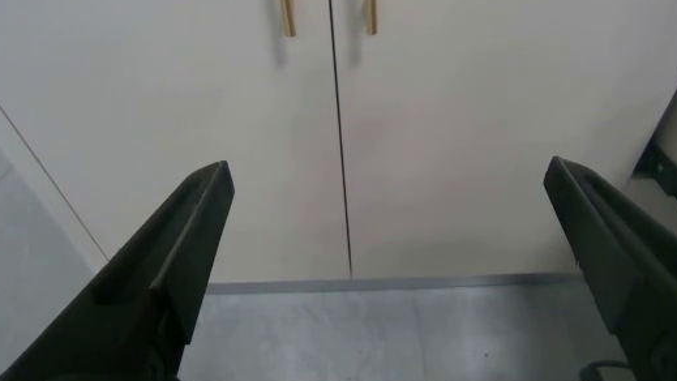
(1) How far does the camera sit from the cabinet doors near (329, 107), in metres? Answer in a sentence.
Solution: From the viewpoint of this photo, the cabinet doors near (329, 107) is 0.526 m away.
(2) How far does the camera sit from the point at (95, 135), in metres? Answer in a sentence.
Solution: From the viewpoint of this photo, the point at (95, 135) is 0.547 m away.
(3) How far does the camera sit from the point at (4, 212), in metres? Answer in a sentence.
Solution: From the viewpoint of this photo, the point at (4, 212) is 0.571 m away.
(4) How far does the camera sit from the point at (171, 28), in metres? Answer in a sentence.
Solution: From the viewpoint of this photo, the point at (171, 28) is 0.454 m away.
